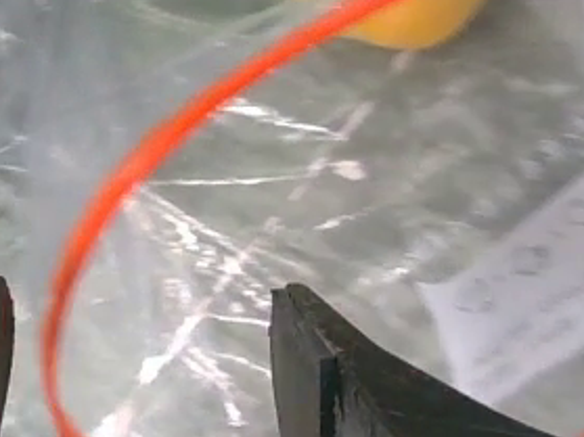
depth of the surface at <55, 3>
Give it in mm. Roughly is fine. 294
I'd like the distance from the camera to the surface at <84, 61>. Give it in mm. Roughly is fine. 292
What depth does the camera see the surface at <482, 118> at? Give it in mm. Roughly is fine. 262
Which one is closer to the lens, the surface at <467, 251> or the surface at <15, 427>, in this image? surface at <467, 251>
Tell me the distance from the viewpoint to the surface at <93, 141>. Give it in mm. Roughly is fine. 292
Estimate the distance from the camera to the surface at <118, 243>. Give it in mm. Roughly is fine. 291
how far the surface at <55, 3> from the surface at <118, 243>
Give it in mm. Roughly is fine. 92
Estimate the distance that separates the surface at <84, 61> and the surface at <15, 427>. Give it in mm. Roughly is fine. 141
